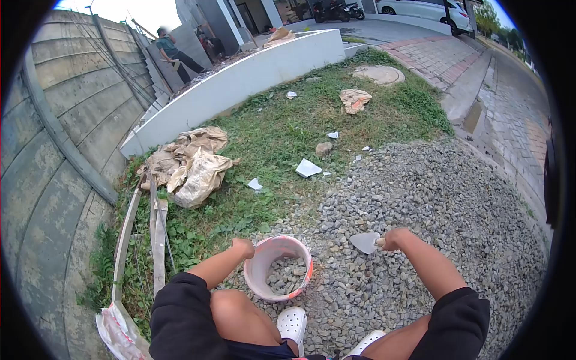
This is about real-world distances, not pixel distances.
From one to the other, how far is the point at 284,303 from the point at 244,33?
5.75m

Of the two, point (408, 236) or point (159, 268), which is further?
point (159, 268)

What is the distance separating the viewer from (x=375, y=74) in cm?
149.6

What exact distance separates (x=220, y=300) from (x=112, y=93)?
10.001ft

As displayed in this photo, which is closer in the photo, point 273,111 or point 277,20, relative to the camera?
point 273,111

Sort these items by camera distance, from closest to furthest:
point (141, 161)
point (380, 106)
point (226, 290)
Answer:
point (226, 290), point (380, 106), point (141, 161)

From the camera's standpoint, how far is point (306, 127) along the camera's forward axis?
1329 millimetres

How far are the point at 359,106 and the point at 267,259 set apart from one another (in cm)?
125.7

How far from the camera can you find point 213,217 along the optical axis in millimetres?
990

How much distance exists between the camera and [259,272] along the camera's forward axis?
2.228 feet

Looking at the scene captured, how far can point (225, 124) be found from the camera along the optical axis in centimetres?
172.8

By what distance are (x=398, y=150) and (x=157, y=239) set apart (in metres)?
1.43

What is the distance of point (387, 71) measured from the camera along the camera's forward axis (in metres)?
1.50

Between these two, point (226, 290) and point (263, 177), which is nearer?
point (226, 290)

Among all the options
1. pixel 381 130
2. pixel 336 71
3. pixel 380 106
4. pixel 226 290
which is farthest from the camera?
pixel 336 71

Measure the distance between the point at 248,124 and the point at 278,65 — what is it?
792 mm

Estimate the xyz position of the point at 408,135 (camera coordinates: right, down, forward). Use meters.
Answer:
(0.862, -0.308, 0.967)

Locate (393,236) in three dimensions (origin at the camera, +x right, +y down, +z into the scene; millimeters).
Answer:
(314, 148, 411)

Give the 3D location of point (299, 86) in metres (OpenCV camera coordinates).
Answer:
(0.235, -1.018, 1.773)

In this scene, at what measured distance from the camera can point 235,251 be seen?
0.48 meters

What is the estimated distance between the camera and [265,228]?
0.91 meters

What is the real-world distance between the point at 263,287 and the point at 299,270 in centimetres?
17.0

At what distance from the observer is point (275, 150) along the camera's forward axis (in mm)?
1256
